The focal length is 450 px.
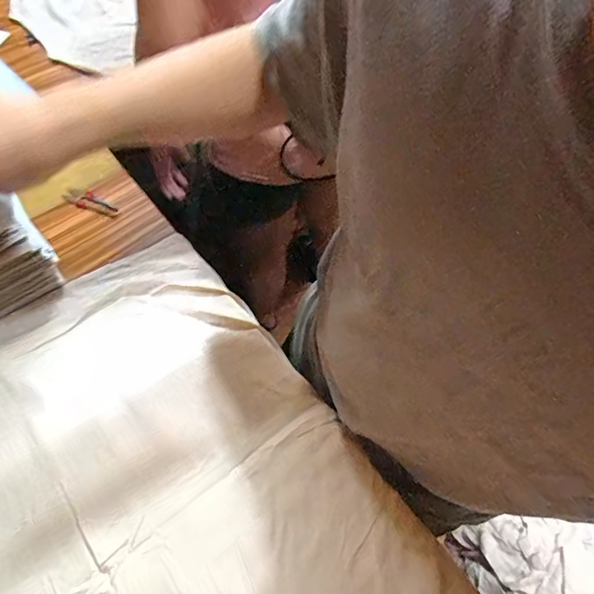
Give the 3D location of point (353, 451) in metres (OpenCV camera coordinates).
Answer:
(0.064, 0.176, 0.507)

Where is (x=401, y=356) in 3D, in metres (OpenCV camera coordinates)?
(0.078, 0.044, 0.334)

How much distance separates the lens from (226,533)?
46.6 centimetres

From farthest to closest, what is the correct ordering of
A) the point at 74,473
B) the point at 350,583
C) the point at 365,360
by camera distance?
the point at 74,473
the point at 350,583
the point at 365,360

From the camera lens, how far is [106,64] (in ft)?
2.873

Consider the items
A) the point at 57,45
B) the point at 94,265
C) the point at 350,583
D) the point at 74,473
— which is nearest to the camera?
the point at 350,583

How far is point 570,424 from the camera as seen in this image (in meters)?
0.227

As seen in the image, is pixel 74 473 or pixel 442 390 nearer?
pixel 442 390

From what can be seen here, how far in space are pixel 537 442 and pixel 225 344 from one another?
38.8cm

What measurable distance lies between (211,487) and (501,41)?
1.555ft

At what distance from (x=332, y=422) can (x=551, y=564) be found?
19.58 inches

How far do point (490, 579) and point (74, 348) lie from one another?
0.768 m

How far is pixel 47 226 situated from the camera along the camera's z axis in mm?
663

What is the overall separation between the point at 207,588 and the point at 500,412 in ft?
1.153

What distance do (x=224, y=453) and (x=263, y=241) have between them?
64.1cm

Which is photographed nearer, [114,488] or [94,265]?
[114,488]

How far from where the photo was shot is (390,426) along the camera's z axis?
1.330ft

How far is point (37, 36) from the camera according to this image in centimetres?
89.7

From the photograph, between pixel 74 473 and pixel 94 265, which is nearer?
pixel 74 473

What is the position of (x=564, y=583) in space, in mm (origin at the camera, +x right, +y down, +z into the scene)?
(413, 443, 690)

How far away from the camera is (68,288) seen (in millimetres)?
606

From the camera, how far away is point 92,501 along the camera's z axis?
1.574 feet

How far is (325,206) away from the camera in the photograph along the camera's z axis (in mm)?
1097
